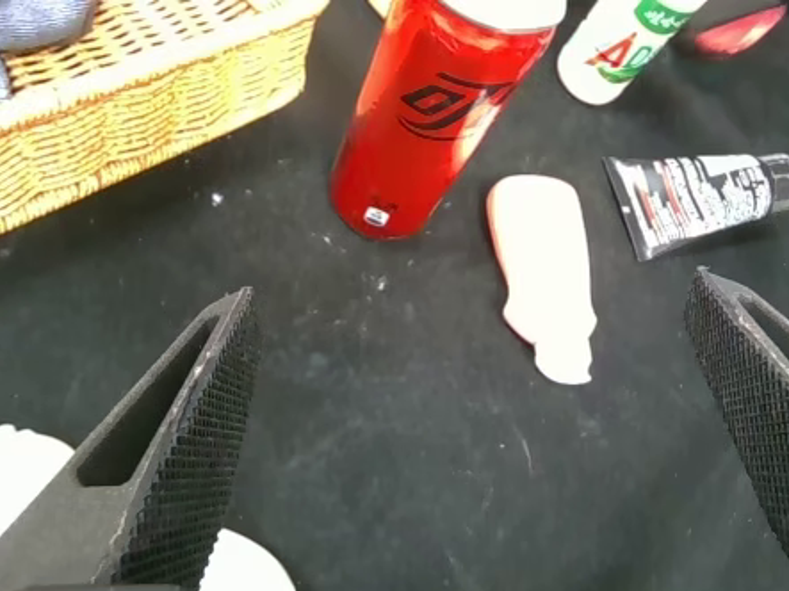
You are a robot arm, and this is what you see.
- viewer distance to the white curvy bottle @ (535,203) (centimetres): 32
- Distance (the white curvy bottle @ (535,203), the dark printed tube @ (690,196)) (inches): 5
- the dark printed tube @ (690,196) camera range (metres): 0.37
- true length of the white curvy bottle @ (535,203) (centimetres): 12
